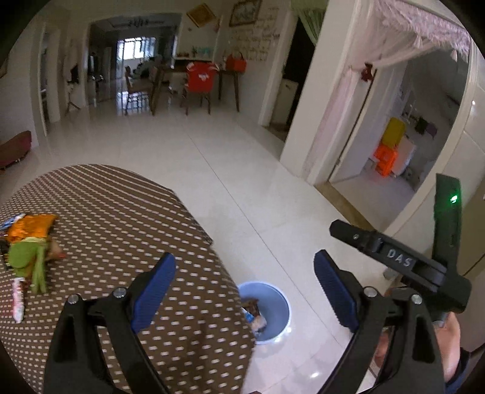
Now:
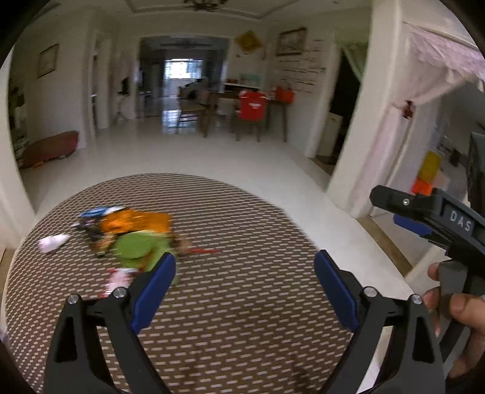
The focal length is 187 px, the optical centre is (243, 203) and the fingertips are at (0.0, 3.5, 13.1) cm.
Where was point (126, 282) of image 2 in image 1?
[20, 291]
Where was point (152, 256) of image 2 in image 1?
[36, 264]
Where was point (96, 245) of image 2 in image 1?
[6, 256]
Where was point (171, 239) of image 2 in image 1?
[48, 244]
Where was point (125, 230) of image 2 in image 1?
[21, 238]
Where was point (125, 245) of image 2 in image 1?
[14, 255]
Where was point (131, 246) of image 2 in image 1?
[17, 255]
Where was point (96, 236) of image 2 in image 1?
[5, 248]
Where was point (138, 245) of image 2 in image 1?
[22, 254]
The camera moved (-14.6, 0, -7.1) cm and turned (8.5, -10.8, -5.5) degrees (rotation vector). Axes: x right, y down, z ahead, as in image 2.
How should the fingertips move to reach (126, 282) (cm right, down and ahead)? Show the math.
Same point in image 1: (20, 291)
Lens distortion: too large to triangulate
Depth ≈ 18.9 cm
Right of the camera ≈ -15.0 cm
Down from the camera ≈ 10.1 cm
Offset = (right, down, depth) − fingertips = (-15.0, 10.1, 18.9) − (0.0, 3.5, 13.1) = (-15.0, 6.6, 5.8) cm
Would closing now pinch that exact spot? no
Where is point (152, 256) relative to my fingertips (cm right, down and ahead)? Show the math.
Same point in image 1: (36, 264)
Lens distortion: too large to triangulate
Depth ≈ 21.3 cm
Right of the camera ≈ -11.8 cm
Down from the camera ≈ 6.8 cm
Offset = (right, down, depth) − fingertips = (-11.8, 6.8, 21.3) − (0.0, 3.5, 13.1) = (-11.8, 3.3, 8.2) cm
Would closing now pinch that exact spot? no
